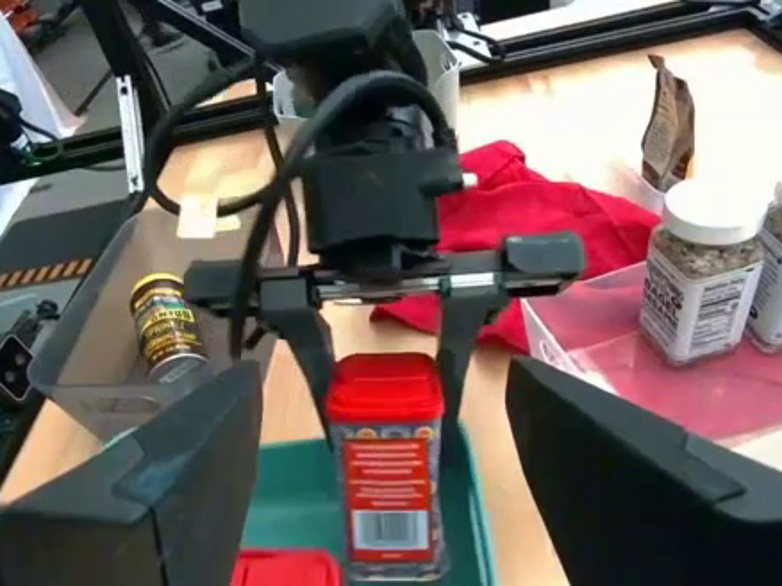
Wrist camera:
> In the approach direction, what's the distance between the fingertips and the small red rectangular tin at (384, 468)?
3.8 inches
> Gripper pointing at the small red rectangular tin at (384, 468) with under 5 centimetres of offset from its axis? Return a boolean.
false
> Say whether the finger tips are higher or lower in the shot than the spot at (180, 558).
higher
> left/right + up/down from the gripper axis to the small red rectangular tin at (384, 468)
right 0.5 inches / down 3.6 inches
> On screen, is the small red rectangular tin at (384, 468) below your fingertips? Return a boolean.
true
